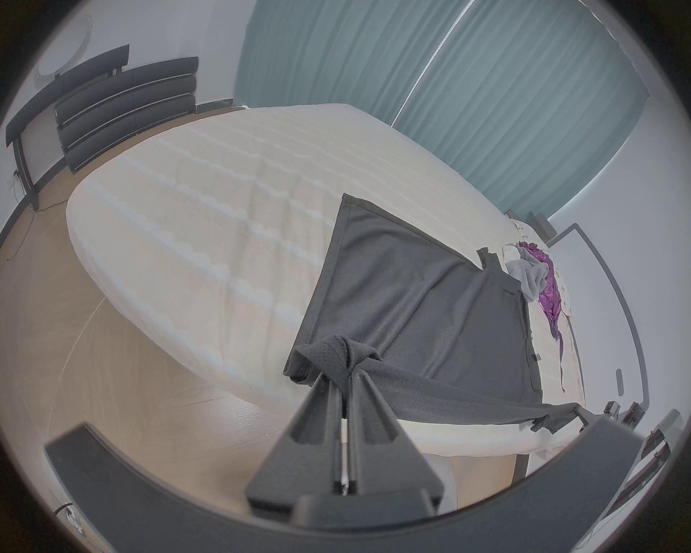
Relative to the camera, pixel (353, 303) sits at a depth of 9 inches.
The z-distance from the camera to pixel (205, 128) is 11 inches.
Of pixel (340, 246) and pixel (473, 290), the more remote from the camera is pixel (473, 290).
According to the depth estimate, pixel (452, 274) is 13 inches from the camera.
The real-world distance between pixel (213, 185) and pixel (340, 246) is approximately 8 inches.
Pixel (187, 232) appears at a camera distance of 7 inches.
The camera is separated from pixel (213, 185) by 9 inches.
